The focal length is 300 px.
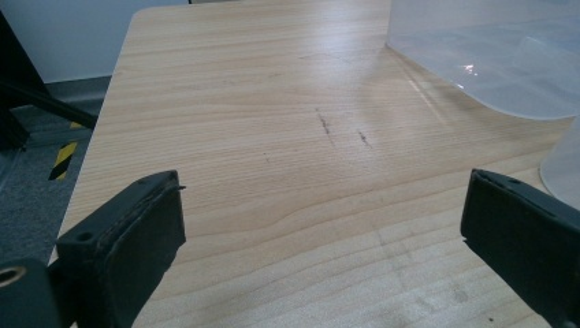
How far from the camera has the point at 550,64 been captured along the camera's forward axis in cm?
25.8

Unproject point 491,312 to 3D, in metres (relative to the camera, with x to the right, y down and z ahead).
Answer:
(0.108, 0.079, 0.157)

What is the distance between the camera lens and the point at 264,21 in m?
0.440

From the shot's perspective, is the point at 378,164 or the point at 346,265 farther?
the point at 378,164

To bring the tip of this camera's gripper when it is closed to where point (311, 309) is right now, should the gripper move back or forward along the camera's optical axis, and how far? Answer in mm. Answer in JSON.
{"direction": "forward", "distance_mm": 45}

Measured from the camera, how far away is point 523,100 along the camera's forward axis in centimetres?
25.7

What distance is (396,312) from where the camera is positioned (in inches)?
6.20

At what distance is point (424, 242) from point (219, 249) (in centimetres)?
12.9

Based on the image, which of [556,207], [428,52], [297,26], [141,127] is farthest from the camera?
[297,26]

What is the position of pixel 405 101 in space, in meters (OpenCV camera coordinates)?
(0.115, -0.062, 0.295)

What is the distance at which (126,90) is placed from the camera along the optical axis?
0.309 meters

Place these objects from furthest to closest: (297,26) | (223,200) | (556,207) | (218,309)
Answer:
(297,26), (223,200), (218,309), (556,207)

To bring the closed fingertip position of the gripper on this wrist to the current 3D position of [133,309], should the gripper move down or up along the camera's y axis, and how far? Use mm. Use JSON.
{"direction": "down", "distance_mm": 26}

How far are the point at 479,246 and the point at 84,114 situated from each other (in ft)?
4.339

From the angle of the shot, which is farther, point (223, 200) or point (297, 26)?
point (297, 26)

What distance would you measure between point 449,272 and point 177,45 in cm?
38.5

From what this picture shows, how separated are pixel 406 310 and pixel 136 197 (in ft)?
0.490

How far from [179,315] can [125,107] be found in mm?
215

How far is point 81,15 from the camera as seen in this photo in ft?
4.215

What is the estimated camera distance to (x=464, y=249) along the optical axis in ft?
0.598

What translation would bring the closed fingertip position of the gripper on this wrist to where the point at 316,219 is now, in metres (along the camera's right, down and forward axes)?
(0.008, 0.030, 0.086)

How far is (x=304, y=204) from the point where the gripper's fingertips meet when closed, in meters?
0.097

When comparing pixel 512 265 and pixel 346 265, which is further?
pixel 346 265

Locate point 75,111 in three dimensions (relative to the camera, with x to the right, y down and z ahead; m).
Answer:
(-0.790, -0.195, 1.085)

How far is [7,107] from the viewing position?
4.201 feet

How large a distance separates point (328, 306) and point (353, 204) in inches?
2.85

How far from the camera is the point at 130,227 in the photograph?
2.57 inches
